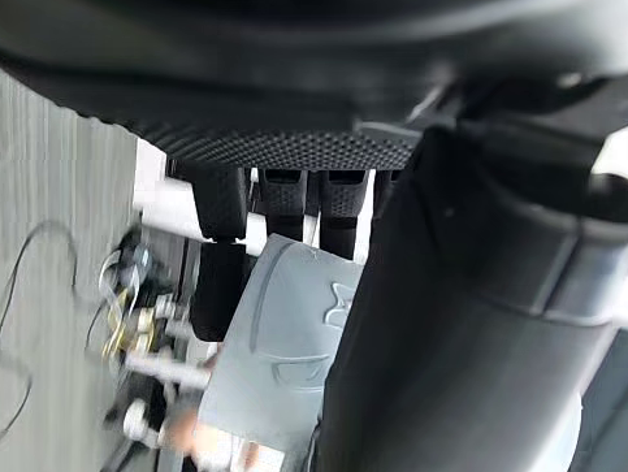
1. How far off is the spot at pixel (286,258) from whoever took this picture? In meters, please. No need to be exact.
about 0.12 meters
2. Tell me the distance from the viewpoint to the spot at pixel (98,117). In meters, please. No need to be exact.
about 0.07 meters
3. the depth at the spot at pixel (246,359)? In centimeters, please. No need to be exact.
about 11 centimeters
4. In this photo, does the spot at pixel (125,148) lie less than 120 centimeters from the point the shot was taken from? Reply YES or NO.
NO
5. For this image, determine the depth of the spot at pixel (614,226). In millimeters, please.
about 44 millimeters
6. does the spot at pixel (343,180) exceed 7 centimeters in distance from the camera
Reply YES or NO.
YES
